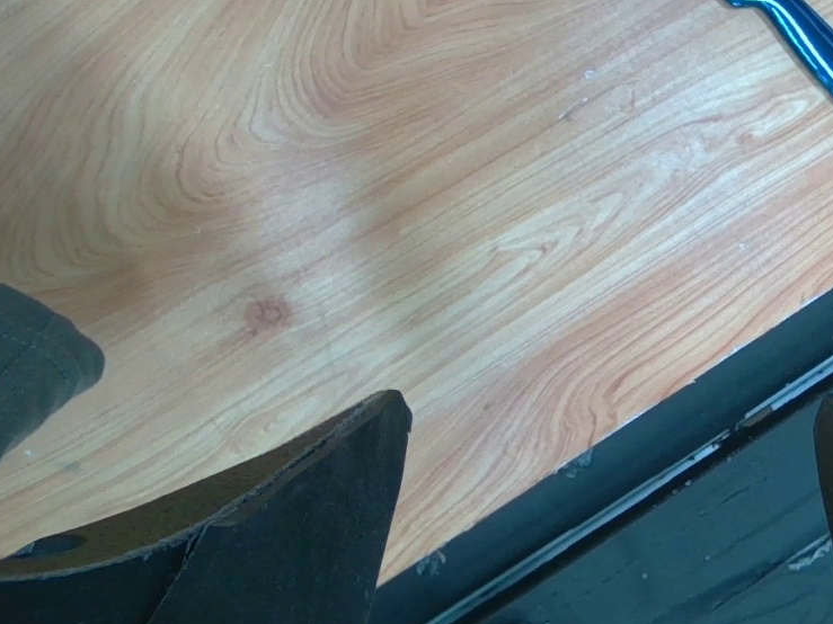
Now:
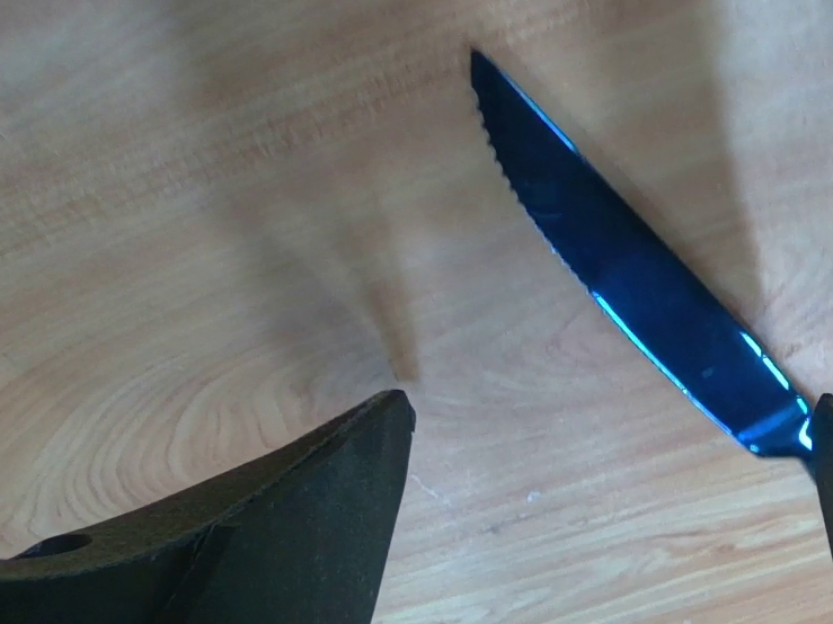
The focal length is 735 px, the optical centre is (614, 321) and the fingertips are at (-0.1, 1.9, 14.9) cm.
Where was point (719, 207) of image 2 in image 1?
out of view
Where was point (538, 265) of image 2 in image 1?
out of view
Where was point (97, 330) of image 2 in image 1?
out of view
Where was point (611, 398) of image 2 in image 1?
out of view
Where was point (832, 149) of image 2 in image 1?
out of view
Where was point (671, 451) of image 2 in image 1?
[675, 20]
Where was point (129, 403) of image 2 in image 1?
out of view
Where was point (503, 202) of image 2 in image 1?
out of view
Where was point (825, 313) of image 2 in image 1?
out of view
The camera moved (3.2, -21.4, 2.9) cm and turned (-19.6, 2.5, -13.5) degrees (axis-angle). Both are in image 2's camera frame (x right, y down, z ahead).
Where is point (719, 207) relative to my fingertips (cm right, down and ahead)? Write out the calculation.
In image 1: out of view, so can't triangulate
Depth by eye: about 14.0 cm
Right of the camera = (x - centre x) * depth / focal length = (719 - 614) * 14.0 / 735 = 2.0 cm
Down from the camera = (y - centre y) * depth / focal length = (207 - 321) * 14.0 / 735 = -2.2 cm
From the fingertips = (right, down, depth) - fingertips = (2.0, -2.2, 14.0) - (-0.1, 1.9, 14.9) = (2.1, -4.1, -0.9) cm
If I closed now, would that point be between the fingertips? no
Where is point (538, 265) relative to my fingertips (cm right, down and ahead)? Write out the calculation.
In image 1: out of view, so can't triangulate
Depth by eye: about 14.2 cm
Right of the camera = (x - centre x) * depth / focal length = (538 - 614) * 14.2 / 735 = -1.5 cm
Down from the camera = (y - centre y) * depth / focal length = (265 - 321) * 14.2 / 735 = -1.1 cm
From the fingertips = (right, down, depth) - fingertips = (-1.5, -1.1, 14.2) - (-0.1, 1.9, 14.9) = (-1.4, -3.0, -0.7) cm
If I closed now, would that point be between the fingertips? no
